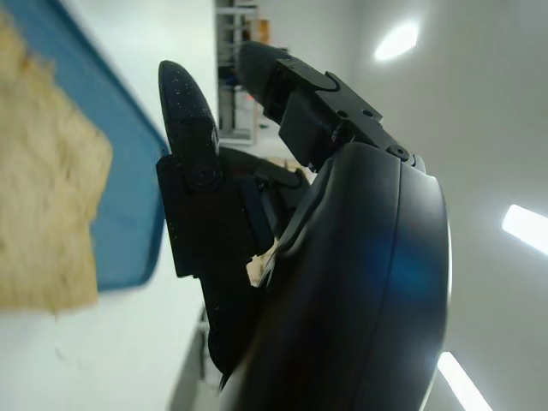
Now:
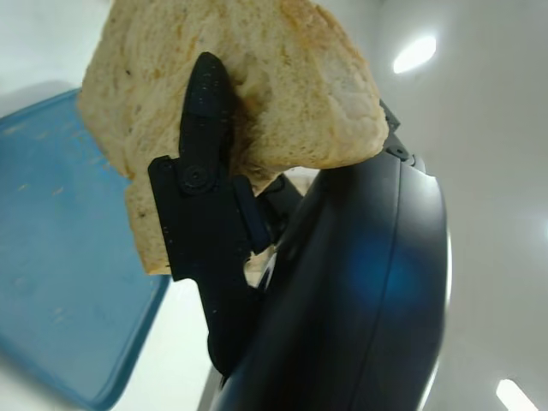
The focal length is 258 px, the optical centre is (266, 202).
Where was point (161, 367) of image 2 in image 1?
[169, 319]
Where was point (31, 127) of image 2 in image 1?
[76, 76]
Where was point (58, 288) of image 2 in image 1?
[97, 228]
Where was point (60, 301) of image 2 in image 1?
[98, 241]
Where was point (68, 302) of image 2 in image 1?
[103, 243]
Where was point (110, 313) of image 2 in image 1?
[134, 259]
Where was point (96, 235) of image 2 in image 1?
[124, 186]
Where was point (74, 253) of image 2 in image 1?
[108, 199]
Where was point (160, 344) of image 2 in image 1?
[169, 298]
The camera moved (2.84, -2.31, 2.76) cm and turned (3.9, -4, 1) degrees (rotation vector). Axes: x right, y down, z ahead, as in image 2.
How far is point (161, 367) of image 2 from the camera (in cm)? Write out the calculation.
In image 1: (169, 319)
Lens distortion: small
With the camera's turn undone = (169, 319) rotated by (-3.9, 4, -1) degrees = (188, 339)
Shift in y = 339 - 367 = -28 px
Pixels from centre = 339 - 202 = 137 px
Depth = (focal length × move down - pixels from centre × move ahead) / shift = (258 × (-2.31) - 137 × 2.76) / (-28) = (-595.98 - 378.12) / (-28) = -974.1 / (-28) = 34.8 cm
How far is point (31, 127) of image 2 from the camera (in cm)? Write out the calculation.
In image 1: (76, 76)
Lens distortion: small
With the camera's turn undone = (76, 76) rotated by (-3.9, 4, -1) degrees = (106, 105)
Shift in x = 106 - 31 = 75 px
Pixels from centre = 106 - 266 = -160 px
Depth = (focal length × move right - pixels from centre × move ahead) / shift = (258 × 2.84 - (-160) × 2.76) / 75 = (732.72 - (-441.6)) / 75 = 1174.32 / 75 = 15.7 cm
